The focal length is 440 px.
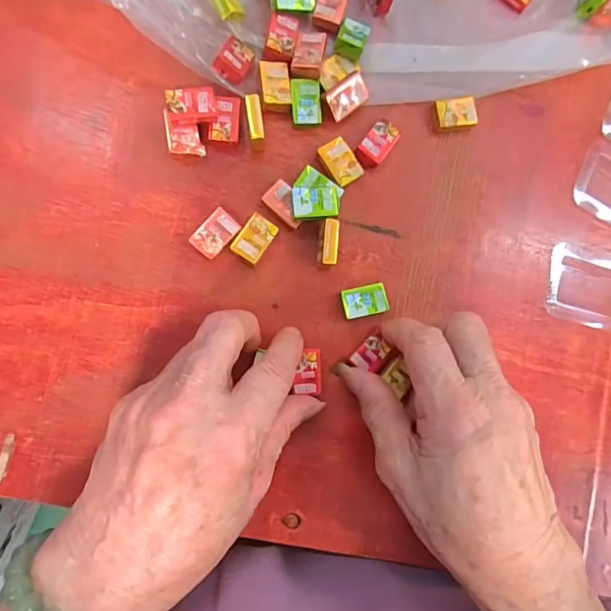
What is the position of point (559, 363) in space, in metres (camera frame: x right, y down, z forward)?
(0.159, 0.036, 0.277)

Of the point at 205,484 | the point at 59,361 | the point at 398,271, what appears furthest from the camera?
the point at 398,271

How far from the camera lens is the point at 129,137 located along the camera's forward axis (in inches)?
9.58

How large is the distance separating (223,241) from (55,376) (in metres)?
0.110

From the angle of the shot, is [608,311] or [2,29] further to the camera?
[608,311]

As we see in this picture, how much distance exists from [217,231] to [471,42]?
20.3cm

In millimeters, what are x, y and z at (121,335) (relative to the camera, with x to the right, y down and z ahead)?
(-98, 16, 235)

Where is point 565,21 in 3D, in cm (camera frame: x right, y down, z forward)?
(16.9, -18.4, 28.7)

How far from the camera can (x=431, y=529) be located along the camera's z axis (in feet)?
0.635

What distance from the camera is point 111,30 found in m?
0.245

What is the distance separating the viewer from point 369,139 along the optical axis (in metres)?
0.257

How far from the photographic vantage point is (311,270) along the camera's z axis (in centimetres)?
25.3

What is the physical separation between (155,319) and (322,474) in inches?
4.96

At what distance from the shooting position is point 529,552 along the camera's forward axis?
0.613ft

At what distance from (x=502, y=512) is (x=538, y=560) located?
1.11 inches

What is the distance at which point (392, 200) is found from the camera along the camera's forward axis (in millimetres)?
265

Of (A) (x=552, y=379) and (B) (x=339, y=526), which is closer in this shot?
(B) (x=339, y=526)

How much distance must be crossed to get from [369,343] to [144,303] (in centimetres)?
12.5

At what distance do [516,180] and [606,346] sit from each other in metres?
0.120

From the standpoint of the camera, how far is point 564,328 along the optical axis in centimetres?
27.6

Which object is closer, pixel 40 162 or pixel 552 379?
pixel 40 162

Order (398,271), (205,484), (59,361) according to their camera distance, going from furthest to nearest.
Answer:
(398,271), (59,361), (205,484)

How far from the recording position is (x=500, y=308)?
0.272m
